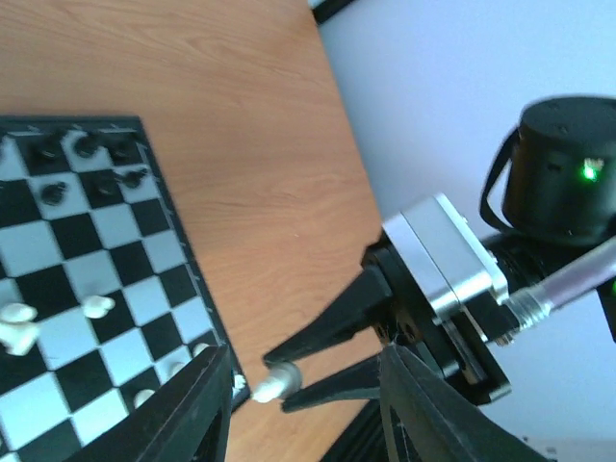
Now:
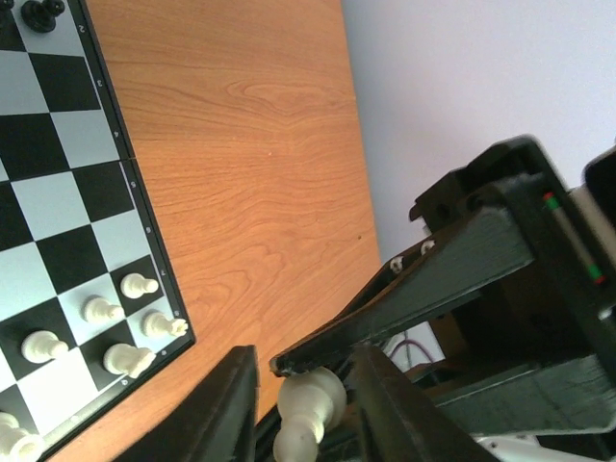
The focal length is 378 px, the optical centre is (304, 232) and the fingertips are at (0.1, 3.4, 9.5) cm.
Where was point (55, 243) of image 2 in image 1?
[150, 327]
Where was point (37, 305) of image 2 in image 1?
[141, 372]
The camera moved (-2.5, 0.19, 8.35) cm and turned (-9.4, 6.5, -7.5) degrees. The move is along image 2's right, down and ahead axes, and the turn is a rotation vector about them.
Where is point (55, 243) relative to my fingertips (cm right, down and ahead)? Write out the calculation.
In image 1: (150, 327)
Lens distortion: small
With the camera's turn undone = (150, 327) rotated by (9.4, -6.5, 7.5) degrees = (94, 242)
Disparity in x = 94 - 55 = 39 px
Pixels from centre = 94 - 304 = -210 px
Depth = (focal length * move right - pixels from centre * move ahead) / disparity = (378 * (-2.5) - (-210) * 8.35) / 39 = (-945 - (-1753.5)) / 39 = 808.5 / 39 = 20.7 cm
Right of the camera ≈ -13.9 cm
Down from the camera ≈ 0.6 cm
Offset = (right, down, depth) - fingertips = (-13.9, 0.6, 20.7) - (0.1, 3.4, 9.5) = (-14.0, -2.8, 11.2) cm
Between the fingers? no
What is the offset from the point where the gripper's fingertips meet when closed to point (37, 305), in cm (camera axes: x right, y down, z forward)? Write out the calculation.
In image 1: (141, 372)
Lens distortion: small
With the camera's turn undone = (141, 372) rotated by (9.4, -6.5, 7.5) degrees = (82, 286)
Disparity in x = 82 - 37 = 45 px
Pixels from centre = 82 - 304 = -222 px
Depth = (focal length * move right - pixels from centre * move ahead) / disparity = (378 * (-2.5) - (-222) * 8.35) / 45 = (-945 - (-1853.7)) / 45 = 908.7 / 45 = 20.2 cm
Right of the camera ≈ -14.5 cm
Down from the camera ≈ 3.9 cm
Offset = (right, down, depth) - fingertips = (-14.5, 3.9, 20.2) - (0.1, 3.4, 9.5) = (-14.6, 0.5, 10.7) cm
Between the fingers? no
